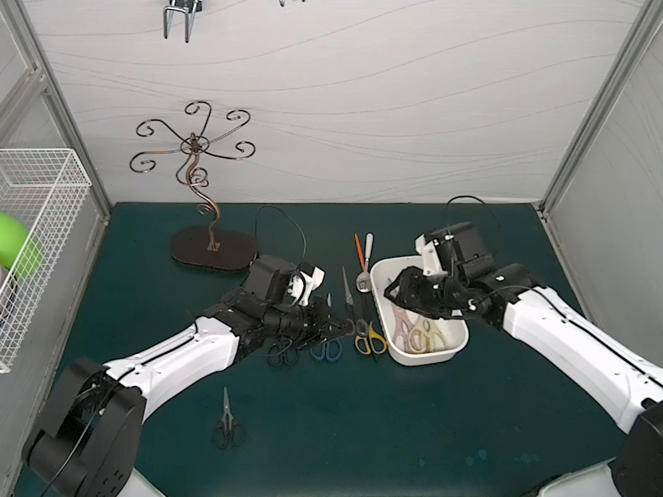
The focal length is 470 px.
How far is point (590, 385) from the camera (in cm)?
50.1
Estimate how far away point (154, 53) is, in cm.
94.0
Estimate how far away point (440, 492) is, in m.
0.806
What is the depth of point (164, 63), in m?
0.953
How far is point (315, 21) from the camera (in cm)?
90.7
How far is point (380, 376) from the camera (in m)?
0.944
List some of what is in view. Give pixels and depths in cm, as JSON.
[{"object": "dark grey handled scissors", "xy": [230, 431], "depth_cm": 86.5}, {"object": "metal spoon white handle", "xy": [363, 283], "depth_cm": 108.4}, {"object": "brown wire jewelry stand", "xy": [186, 244], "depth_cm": 113.4}]
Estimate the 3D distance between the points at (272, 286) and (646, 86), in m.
0.845
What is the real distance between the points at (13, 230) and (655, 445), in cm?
78.7
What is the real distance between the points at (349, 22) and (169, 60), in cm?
37.3
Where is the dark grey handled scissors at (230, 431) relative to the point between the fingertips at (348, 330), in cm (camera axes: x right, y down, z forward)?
-21.6, 19.3, 3.8
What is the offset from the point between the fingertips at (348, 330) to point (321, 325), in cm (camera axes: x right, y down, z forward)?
-5.1, -2.3, -9.1
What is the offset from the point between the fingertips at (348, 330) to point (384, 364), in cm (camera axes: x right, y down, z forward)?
8.4, 9.2, 13.1
